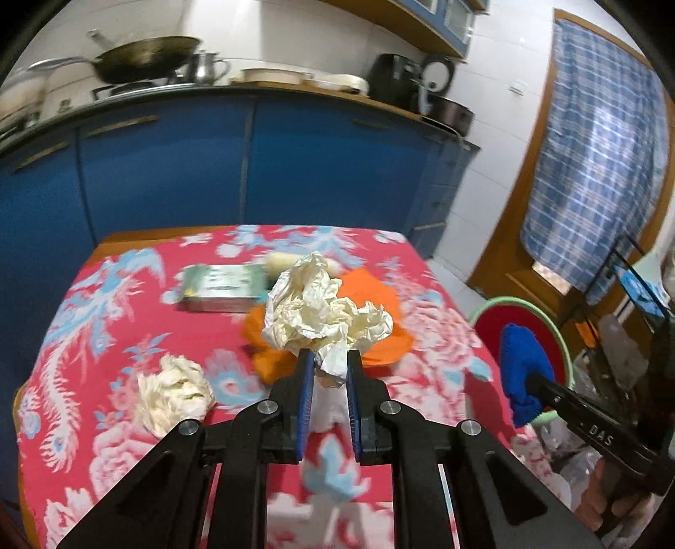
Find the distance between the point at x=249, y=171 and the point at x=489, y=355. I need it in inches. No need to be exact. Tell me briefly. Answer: roughly 24 inches
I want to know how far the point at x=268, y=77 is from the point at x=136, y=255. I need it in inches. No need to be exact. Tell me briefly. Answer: Looks like 25 inches.
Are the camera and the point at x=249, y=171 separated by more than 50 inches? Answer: no
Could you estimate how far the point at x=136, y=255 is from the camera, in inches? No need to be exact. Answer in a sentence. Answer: The point at x=136, y=255 sits about 12 inches away.
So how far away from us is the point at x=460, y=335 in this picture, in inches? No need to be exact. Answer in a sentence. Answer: The camera is 12 inches from the point at x=460, y=335.
